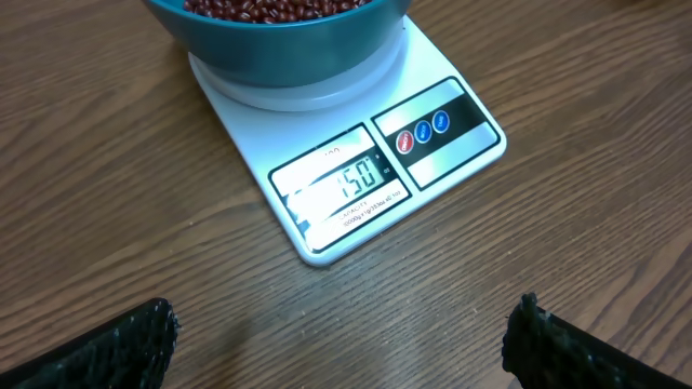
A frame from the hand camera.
> need the TCP aimed at the bowl at (284,54), camera frame up or down?
From the wrist cam's viewpoint, getting the tool on the bowl at (284,54) means going up.
> How far in front of the tool tip does the bowl at (284,54) sit along the gripper's axis, ignoring sideways offset, in inches?
For the fingertips to be even with the bowl at (284,54), the arm must advance 3.9 inches.
> On which side, left or right, of the fingers is the bowl at (284,54)?
To center on the bowl at (284,54), the arm must translate left.
> Along the approach vector, what's the offset from the TCP to the white scale at (361,142), in inches?
Only counting the approach direction, the white scale at (361,142) is forward of the fingertip plane by 5.4 inches.
> Give me the in-plane correction for aiming the gripper at the white scale at (361,142). (Unit: inches)
In the wrist camera view, aligning the jaws with the white scale at (361,142) takes a move of 0.4 inches to the right and 0.3 inches up.
